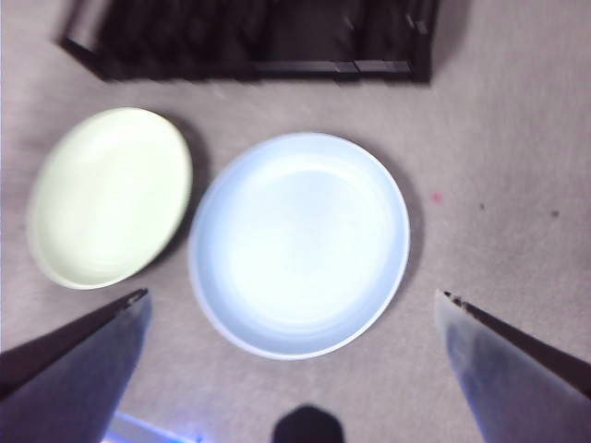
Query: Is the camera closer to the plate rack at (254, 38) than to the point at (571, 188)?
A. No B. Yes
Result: A.
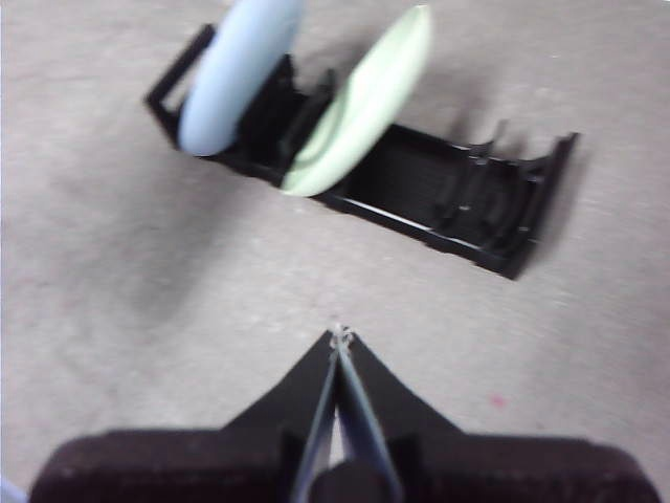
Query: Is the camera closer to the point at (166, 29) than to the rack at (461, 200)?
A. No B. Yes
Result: A.
